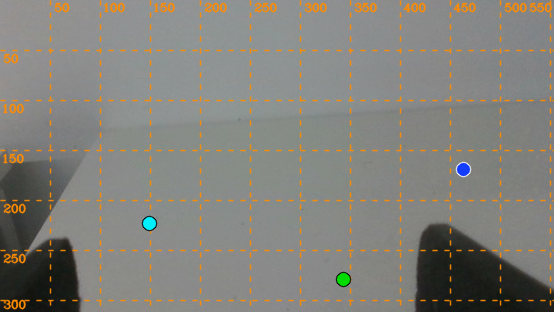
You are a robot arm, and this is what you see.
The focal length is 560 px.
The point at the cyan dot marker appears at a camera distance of 470 mm.
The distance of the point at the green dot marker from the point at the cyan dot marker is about 172 mm.
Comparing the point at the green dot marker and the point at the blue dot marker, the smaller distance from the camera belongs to the point at the green dot marker.
